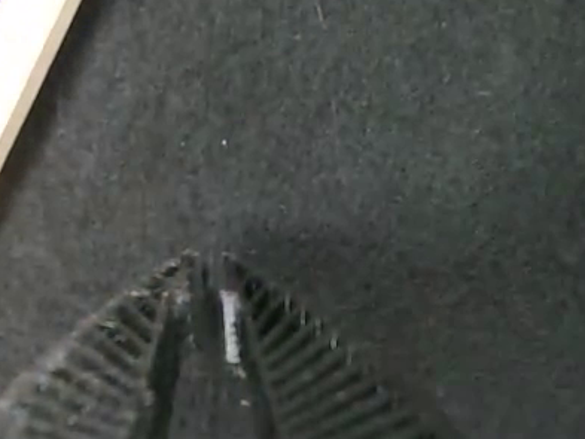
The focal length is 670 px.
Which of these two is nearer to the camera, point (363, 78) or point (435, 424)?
point (435, 424)

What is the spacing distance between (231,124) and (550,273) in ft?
0.241

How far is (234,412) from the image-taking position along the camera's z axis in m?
0.143

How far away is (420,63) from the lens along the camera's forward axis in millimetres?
136

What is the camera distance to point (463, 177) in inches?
5.52

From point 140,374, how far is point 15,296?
5.0cm

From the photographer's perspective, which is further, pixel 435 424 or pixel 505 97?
pixel 505 97

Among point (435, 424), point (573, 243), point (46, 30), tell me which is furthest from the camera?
point (573, 243)

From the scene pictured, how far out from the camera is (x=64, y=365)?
0.099 m

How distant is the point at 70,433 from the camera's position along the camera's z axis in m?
0.088

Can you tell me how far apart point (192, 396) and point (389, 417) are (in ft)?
0.197

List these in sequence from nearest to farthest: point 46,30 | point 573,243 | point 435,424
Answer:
point 435,424 → point 46,30 → point 573,243

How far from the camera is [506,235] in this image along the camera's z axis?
14.3 cm

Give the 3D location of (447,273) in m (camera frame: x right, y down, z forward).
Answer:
(0.032, 0.011, 0.143)

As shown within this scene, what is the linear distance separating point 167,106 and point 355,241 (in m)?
0.047

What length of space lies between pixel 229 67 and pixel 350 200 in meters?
0.036

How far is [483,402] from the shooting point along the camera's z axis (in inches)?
5.85

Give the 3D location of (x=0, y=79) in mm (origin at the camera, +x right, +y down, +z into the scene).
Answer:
(-55, -26, 125)

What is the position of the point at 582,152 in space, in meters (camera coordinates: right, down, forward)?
(0.060, -0.014, 0.142)

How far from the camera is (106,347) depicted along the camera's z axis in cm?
10.3

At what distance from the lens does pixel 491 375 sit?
0.485 ft

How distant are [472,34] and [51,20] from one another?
82 millimetres

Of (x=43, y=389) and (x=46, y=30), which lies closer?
(x=43, y=389)
